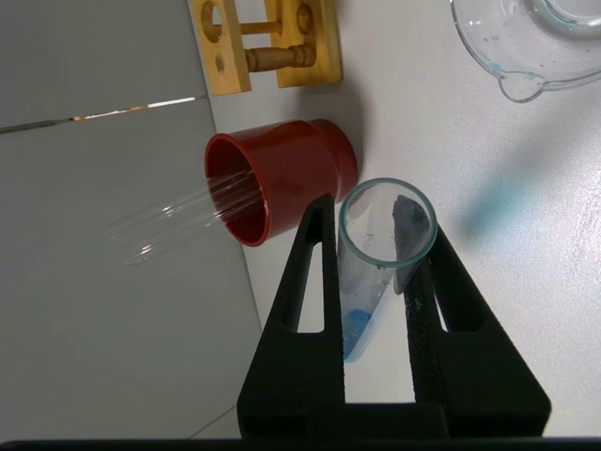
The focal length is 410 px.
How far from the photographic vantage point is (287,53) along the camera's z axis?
27.1 centimetres

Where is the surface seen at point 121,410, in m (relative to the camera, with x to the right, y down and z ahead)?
(-0.204, 0.211, 0.477)

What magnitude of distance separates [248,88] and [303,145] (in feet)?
0.184

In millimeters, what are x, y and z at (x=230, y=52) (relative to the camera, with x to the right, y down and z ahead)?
(-40, -100, 235)

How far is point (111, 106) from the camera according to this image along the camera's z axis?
40.3cm

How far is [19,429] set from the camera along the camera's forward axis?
416 millimetres

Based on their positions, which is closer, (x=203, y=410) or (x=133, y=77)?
(x=133, y=77)

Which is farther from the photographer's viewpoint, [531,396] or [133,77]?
[133,77]

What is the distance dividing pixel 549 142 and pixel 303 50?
170 millimetres

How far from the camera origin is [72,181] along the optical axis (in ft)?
1.301

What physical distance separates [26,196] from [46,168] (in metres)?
0.030

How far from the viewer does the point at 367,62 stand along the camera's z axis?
0.876 ft

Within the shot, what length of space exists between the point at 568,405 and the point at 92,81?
1.507ft

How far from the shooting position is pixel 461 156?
236 millimetres

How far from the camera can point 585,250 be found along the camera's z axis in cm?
19.7

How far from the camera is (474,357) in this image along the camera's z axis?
0.072m

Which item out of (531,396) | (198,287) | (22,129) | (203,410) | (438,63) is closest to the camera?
(531,396)
